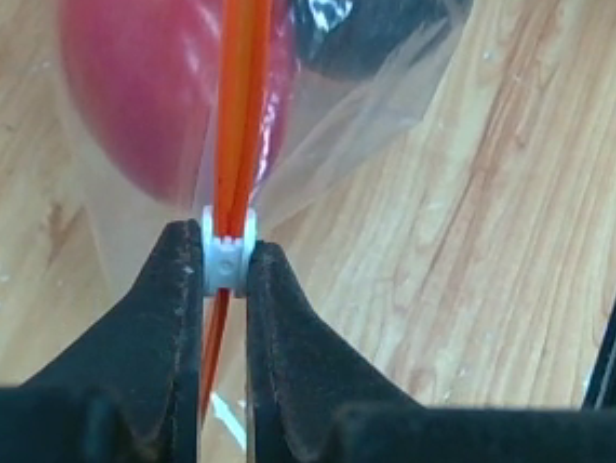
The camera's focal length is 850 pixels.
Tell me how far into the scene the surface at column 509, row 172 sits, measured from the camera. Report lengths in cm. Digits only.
34.4
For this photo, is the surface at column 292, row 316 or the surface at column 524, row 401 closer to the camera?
surface at column 292, row 316
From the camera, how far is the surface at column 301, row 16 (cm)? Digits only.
16.5
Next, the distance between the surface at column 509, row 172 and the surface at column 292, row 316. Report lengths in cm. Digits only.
25.4
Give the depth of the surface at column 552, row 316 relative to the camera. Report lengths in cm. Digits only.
33.2
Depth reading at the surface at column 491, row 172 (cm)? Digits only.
34.3
